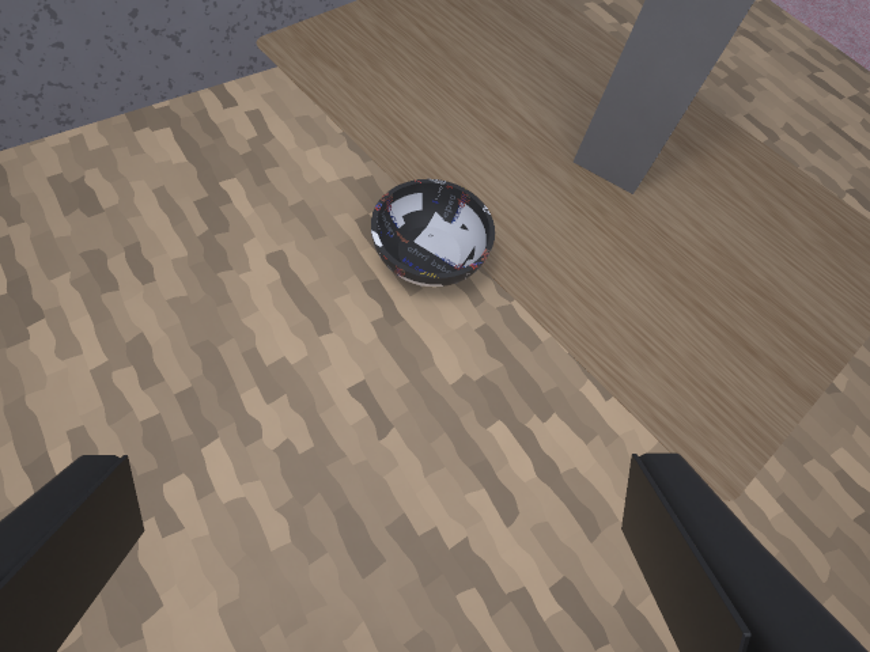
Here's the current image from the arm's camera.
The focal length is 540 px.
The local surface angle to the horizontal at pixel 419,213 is 47°.
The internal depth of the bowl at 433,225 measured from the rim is 0.030 m.
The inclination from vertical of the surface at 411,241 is 89°.
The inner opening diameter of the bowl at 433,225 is 0.079 m.
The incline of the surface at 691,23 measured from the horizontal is 90°.
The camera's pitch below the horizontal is 61°.
